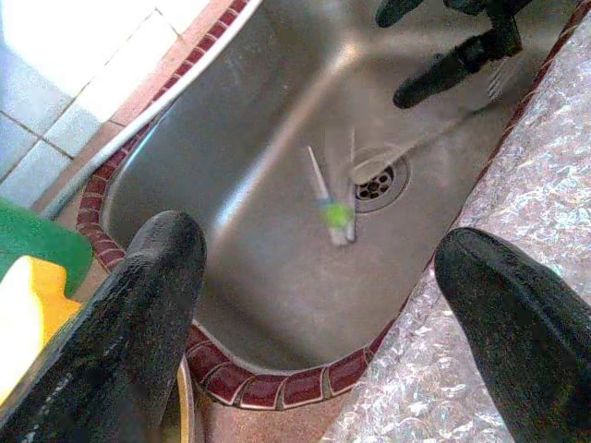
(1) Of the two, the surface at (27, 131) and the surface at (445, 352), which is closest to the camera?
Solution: surface at (445, 352)
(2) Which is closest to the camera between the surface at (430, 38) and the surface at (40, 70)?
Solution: surface at (40, 70)
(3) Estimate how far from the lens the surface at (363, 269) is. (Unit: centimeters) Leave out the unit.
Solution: 34.6
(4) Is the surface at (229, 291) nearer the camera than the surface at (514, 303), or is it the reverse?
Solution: surface at (514, 303)
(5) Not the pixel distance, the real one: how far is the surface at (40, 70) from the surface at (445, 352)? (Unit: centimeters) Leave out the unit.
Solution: 43.6
